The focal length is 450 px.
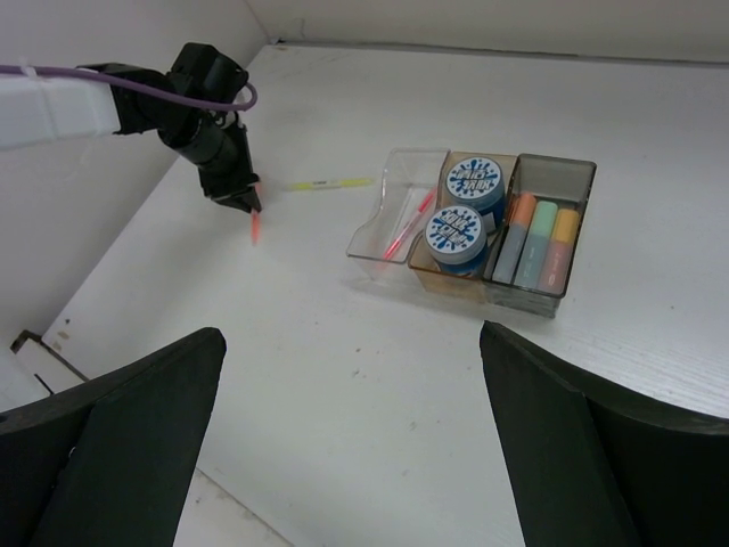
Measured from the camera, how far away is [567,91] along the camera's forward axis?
598 millimetres

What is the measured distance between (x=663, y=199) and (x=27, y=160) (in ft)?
2.888

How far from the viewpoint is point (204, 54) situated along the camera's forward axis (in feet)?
1.615

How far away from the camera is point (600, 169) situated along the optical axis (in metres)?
0.527

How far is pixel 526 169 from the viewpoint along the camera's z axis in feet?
1.617

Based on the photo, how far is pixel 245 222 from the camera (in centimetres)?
69.2

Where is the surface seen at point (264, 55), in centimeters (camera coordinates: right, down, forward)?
(-20.8, -45.2, 91.1)

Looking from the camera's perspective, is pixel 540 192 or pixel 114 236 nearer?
pixel 540 192

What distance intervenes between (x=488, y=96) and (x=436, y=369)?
0.405 m

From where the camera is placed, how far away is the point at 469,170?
0.499 meters

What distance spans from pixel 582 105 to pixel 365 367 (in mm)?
436

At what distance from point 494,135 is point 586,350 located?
31.3cm

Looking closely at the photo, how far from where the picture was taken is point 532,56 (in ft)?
2.157

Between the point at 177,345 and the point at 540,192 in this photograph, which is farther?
the point at 540,192

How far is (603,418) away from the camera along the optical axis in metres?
0.074

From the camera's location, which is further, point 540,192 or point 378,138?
point 378,138

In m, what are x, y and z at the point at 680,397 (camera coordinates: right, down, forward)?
(0.279, 0.107, 0.395)

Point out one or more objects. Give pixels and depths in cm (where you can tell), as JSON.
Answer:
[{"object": "smoky grey bin", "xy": [558, 162], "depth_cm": 47.5}, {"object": "red pen", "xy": [410, 226]}, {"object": "clear bin", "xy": [370, 245]}]
